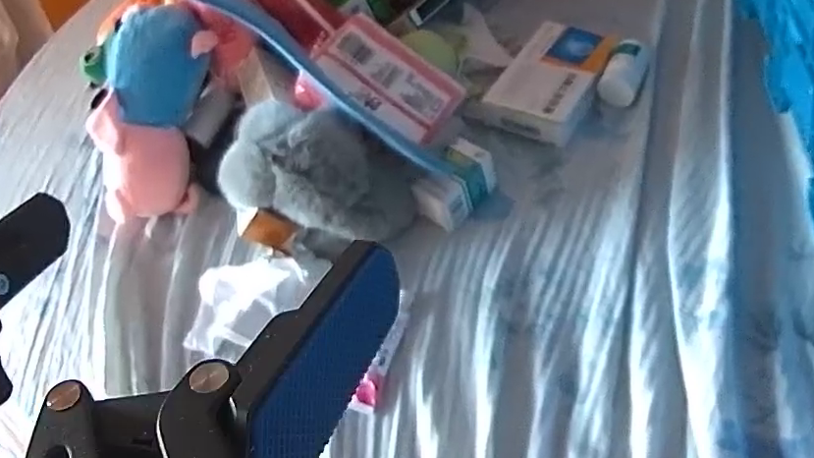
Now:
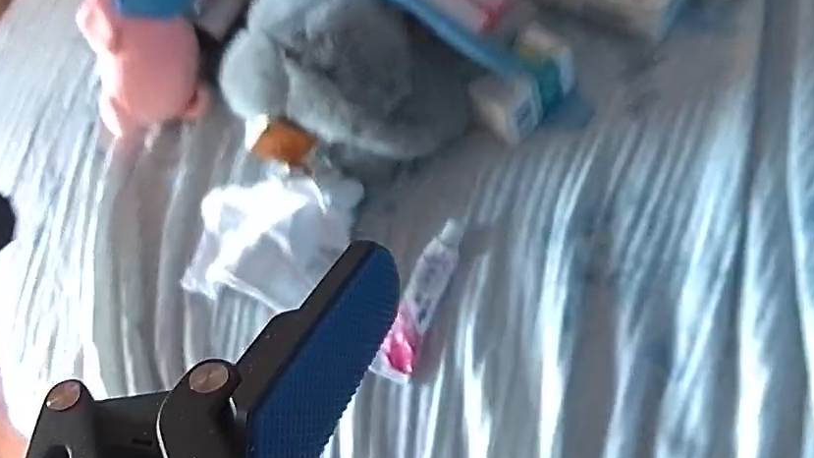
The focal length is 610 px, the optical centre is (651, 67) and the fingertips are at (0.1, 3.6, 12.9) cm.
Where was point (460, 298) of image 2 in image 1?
[411, 348]
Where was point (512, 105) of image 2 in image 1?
[446, 200]
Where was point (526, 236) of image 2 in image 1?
[461, 300]
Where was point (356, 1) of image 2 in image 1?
[324, 119]
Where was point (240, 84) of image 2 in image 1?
[234, 181]
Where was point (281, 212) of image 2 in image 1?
[267, 284]
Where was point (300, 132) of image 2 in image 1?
[283, 221]
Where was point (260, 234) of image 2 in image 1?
[251, 300]
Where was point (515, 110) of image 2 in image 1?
[450, 203]
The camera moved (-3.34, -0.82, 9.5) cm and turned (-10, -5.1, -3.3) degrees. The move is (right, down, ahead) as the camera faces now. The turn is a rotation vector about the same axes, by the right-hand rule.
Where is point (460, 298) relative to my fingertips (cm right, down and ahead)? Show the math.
Match in image 1: (411, 348)
Lens distortion: too large to triangulate
Depth ~ 28.2 cm
Right of the camera ~ -9.6 cm
Down from the camera ~ 11.7 cm
From the fingertips = (right, down, depth) - fingertips = (-9.6, 11.7, 28.2) - (0.1, 3.6, 12.9) = (-9.7, 8.1, 15.3) cm
Between the fingers? no
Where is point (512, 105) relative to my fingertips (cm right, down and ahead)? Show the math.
Match in image 1: (446, 200)
Lens distortion: too large to triangulate
Depth ~ 32.6 cm
Right of the camera ~ -7.6 cm
Down from the camera ~ 2.1 cm
From the fingertips = (right, down, depth) - fingertips = (-7.6, 2.1, 32.6) - (0.1, 3.6, 12.9) = (-7.7, -1.5, 19.7) cm
Between the fingers? no
